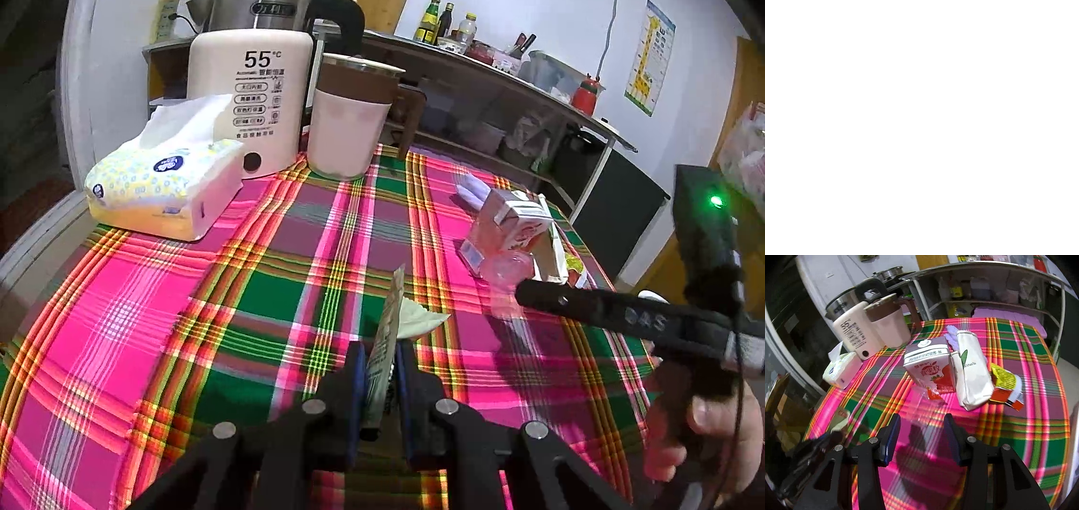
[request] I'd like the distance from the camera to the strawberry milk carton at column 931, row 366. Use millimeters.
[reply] ~128mm
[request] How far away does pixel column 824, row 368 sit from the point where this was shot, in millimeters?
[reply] ~1653mm
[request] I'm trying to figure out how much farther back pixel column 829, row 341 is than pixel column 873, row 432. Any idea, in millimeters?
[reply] ~1433mm
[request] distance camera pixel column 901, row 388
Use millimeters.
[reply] ~204mm
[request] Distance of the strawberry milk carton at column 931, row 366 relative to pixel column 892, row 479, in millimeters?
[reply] ~144mm
